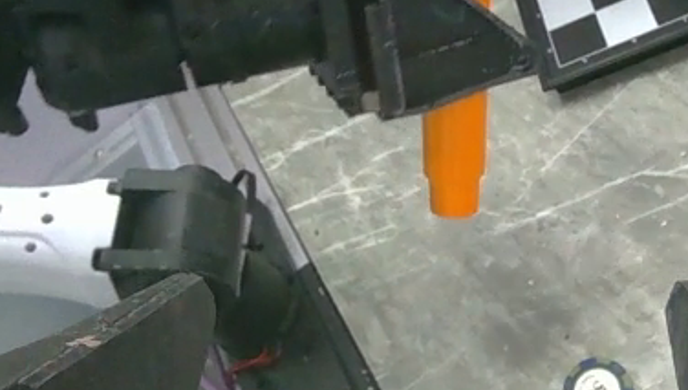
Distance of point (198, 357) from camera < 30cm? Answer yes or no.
yes
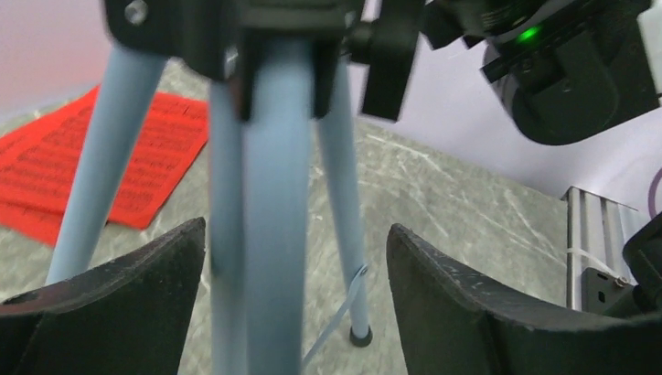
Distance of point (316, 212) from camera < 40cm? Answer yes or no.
no
